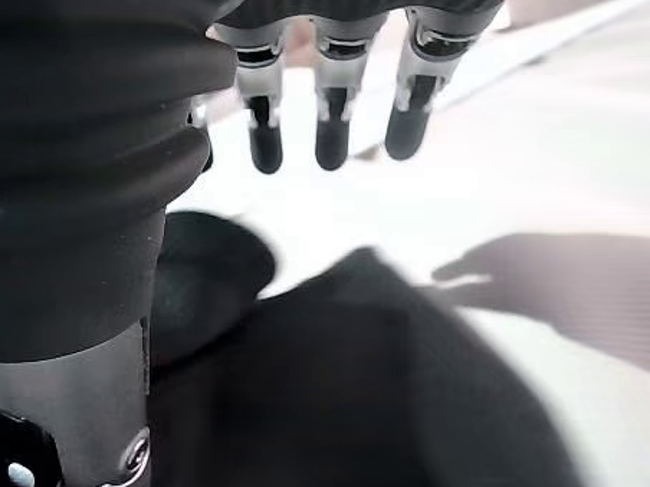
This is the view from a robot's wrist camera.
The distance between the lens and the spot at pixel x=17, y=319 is 6.0 centimetres.
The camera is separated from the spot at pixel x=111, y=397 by 6.8 centimetres.
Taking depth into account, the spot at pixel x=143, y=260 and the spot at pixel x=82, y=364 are 1.9 centimetres apart.
